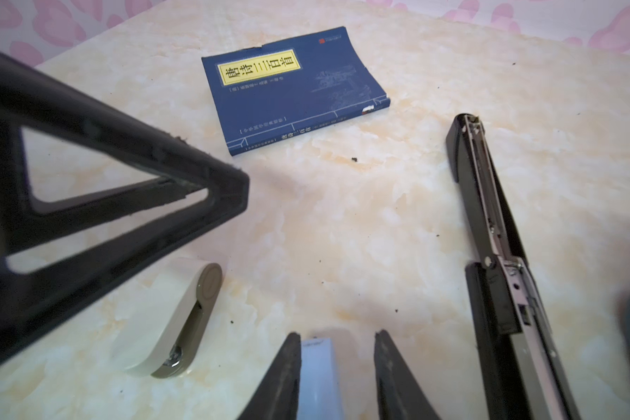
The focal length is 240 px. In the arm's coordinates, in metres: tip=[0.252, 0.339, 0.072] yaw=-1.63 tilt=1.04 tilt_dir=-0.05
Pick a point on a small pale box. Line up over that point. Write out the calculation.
Small pale box: at (318, 363)
Where the gripper would land: (335, 352)
Gap right in the image ≈ -0.010 m
Gap up in the image ≈ -0.005 m
Image right, in the arm's axes = (cos(yaw), sin(yaw)) = (cos(-1.63), sin(-1.63)) = (-0.059, -0.998)
Image up, in the arm's axes = (-sin(yaw), cos(yaw)) = (0.998, -0.059)
Move = gap right · image right + gap up · image up = -0.010 · (-0.059, -0.998) + (-0.005) · (0.998, -0.059) = (-0.004, 0.010) m
Target = tip + move = (0.252, 0.339) + (-0.004, 0.010) = (0.248, 0.349) m
Length of the move = √((-0.004)² + 0.010²) = 0.011 m
Lined up before the move (within 0.02 m)? 0.011 < 0.02, so yes
